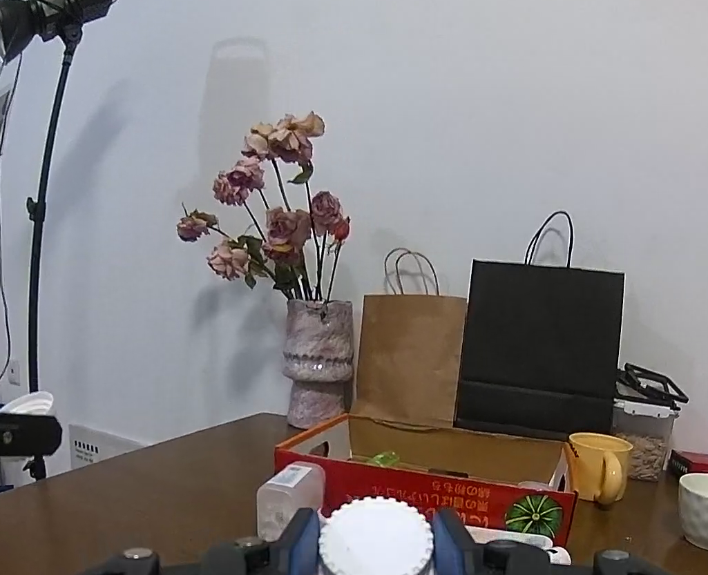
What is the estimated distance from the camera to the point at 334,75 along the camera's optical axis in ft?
3.581

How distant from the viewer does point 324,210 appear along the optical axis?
85.4 centimetres

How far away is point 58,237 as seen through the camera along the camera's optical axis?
4.843 feet

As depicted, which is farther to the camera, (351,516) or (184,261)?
(184,261)

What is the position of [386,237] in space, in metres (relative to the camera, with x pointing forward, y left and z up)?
(1.015, -0.063, 0.099)

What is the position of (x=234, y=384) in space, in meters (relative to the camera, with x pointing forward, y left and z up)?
(1.146, 0.275, -0.215)

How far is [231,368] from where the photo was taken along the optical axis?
1.153 meters

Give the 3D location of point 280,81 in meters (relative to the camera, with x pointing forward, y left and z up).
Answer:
(1.151, 0.175, 0.496)

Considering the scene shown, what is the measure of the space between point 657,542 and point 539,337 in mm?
383

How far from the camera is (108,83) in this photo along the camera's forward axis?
143.0 cm

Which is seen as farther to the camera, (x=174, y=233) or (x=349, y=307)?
(x=174, y=233)

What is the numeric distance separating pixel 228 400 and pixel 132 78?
1021mm

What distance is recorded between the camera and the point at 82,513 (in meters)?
0.473

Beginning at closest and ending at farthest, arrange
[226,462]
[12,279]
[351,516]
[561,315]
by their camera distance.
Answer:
[351,516], [226,462], [561,315], [12,279]

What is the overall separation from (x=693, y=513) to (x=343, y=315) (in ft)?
2.195

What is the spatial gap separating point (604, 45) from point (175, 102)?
3.429 feet

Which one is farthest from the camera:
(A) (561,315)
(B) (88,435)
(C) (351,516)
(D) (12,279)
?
(D) (12,279)

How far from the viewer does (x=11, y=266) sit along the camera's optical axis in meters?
1.613

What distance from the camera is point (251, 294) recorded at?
3.740 feet

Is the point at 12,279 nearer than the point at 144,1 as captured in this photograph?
No

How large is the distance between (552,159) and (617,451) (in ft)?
1.795

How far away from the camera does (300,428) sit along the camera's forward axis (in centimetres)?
93.4

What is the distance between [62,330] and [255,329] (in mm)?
763
